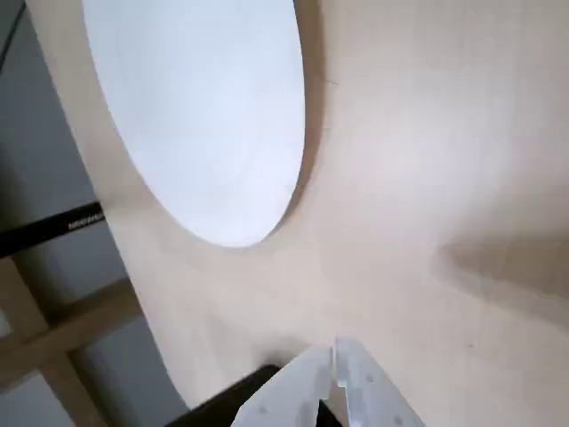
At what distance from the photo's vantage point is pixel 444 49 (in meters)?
0.09

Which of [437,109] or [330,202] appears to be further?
[330,202]

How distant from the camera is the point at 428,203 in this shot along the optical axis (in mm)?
110

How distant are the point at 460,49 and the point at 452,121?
2.0 centimetres

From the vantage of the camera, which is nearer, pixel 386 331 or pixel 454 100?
pixel 454 100

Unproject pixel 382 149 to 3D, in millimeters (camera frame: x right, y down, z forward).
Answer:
(45, -31, 113)

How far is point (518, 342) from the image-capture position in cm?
10.7

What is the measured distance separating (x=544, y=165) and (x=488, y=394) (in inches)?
3.62

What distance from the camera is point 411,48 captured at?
96 millimetres

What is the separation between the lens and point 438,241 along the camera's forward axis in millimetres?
112

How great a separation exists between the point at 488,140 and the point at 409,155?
0.074 feet

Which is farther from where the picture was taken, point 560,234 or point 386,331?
point 386,331

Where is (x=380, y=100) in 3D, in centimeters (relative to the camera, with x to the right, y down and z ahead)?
(4.2, -4.6, 10.7)

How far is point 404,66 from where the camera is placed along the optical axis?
0.10 meters

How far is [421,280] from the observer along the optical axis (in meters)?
0.12

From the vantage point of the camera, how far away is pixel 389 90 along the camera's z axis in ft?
0.34

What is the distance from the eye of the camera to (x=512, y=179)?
0.301ft

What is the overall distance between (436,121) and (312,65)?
5.0cm

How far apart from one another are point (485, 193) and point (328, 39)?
0.07 m

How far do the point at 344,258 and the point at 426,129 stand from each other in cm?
6.3

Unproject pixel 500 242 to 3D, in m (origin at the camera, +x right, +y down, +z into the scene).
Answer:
(0.077, 0.003, 0.099)
